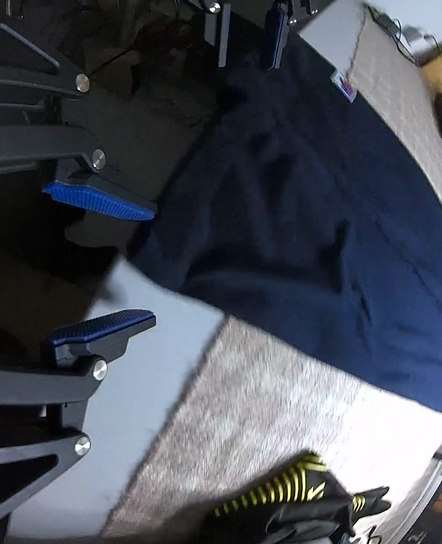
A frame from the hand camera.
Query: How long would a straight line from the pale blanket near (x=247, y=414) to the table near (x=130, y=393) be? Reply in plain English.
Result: The segment joining the pale blanket near (x=247, y=414) and the table near (x=130, y=393) has a length of 0.066m.
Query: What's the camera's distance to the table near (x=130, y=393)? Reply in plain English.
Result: The photo places the table near (x=130, y=393) at a depth of 0.114m.
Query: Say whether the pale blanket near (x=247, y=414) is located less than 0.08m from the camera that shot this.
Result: nope
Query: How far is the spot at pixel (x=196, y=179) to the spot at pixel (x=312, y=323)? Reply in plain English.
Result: distance from the spot at pixel (x=196, y=179) to the spot at pixel (x=312, y=323) is roughly 0.107m
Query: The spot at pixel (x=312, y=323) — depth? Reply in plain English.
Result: The camera sees the spot at pixel (x=312, y=323) at a depth of 0.154m.
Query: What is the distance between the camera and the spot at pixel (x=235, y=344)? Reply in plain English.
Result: The distance from the camera to the spot at pixel (x=235, y=344) comes out to 0.136m.
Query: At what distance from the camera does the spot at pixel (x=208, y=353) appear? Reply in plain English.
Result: The spot at pixel (x=208, y=353) has a depth from the camera of 0.130m.
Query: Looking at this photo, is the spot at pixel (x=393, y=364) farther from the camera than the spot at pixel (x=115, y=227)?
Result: yep
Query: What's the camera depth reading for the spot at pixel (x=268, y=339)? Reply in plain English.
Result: From the lens, the spot at pixel (x=268, y=339) is about 0.144m away.
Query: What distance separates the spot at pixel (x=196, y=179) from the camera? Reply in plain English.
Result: Judging by eye, the spot at pixel (x=196, y=179) is 0.132m from the camera.
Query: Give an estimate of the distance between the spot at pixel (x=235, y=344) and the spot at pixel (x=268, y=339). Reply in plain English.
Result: A string stretched from the spot at pixel (x=235, y=344) to the spot at pixel (x=268, y=339) would measure 0.020m.
